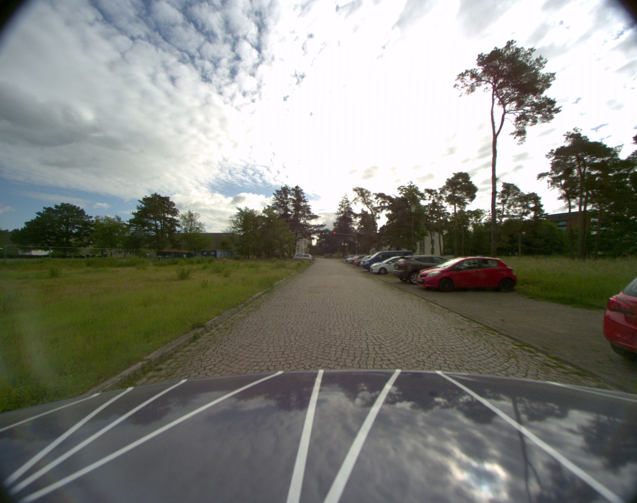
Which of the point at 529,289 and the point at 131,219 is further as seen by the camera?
the point at 131,219

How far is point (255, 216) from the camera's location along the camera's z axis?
1626 inches

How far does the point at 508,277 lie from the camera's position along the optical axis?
932 cm

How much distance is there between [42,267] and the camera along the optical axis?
17758 mm

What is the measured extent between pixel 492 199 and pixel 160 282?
29442 millimetres

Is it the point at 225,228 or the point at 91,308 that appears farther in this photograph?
the point at 225,228

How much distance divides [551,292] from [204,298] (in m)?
12.8

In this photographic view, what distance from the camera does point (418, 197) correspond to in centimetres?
5449

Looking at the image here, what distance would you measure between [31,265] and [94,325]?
20336mm

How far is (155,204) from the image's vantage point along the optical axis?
67.3 metres

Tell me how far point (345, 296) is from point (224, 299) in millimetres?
4374

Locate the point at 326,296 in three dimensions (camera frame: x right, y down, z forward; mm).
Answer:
(307, 1780, 8912)

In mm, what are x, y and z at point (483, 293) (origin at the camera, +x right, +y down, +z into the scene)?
(7209, 1829, 9793)

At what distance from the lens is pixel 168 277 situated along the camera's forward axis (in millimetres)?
14433

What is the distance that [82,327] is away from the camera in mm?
4537

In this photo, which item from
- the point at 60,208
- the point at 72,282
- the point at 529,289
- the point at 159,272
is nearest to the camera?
the point at 529,289

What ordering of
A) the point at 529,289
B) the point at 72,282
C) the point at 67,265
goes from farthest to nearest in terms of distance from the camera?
the point at 67,265 → the point at 72,282 → the point at 529,289

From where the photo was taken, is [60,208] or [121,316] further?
[60,208]

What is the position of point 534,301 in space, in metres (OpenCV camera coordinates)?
(7.82, 1.82, 8.08)

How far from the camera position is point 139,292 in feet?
31.5

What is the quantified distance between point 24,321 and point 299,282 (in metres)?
9.99

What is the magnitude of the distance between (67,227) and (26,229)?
10489mm

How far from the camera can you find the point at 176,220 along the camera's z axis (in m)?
66.3
